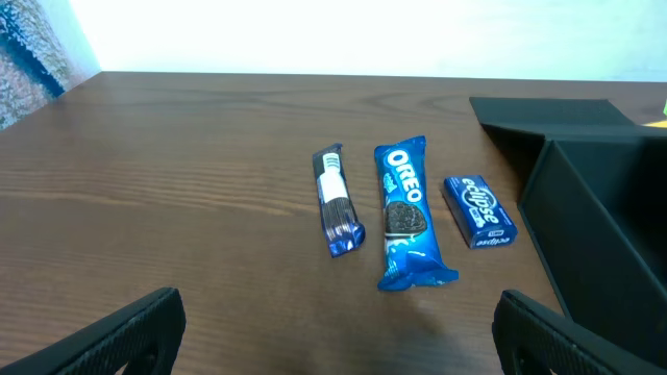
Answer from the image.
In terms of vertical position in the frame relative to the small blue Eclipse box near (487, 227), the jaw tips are further down.
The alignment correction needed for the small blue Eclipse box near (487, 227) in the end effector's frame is 5.1 in to the right and 3.3 in down.
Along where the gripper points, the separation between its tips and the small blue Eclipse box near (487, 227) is 6.7 in.
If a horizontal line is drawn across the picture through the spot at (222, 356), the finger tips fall above it.
